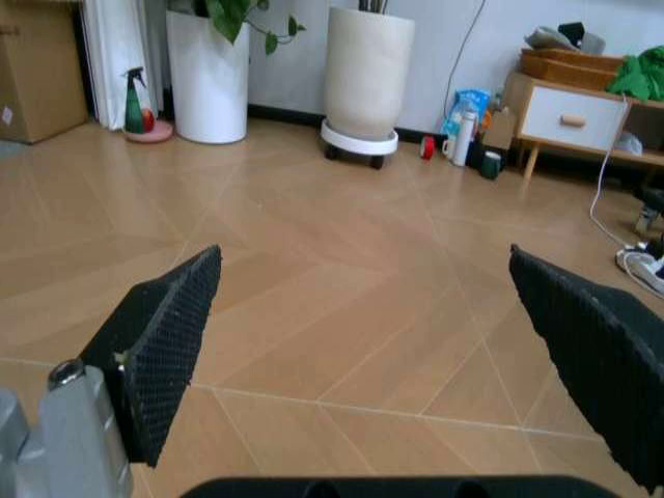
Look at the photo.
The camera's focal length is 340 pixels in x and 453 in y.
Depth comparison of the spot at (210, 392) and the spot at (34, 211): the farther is the spot at (34, 211).
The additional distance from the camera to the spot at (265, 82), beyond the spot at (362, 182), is 0.511 meters.
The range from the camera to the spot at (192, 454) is 0.546 meters.
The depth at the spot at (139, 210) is 1.083 meters.
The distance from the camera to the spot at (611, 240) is 1.376 meters.
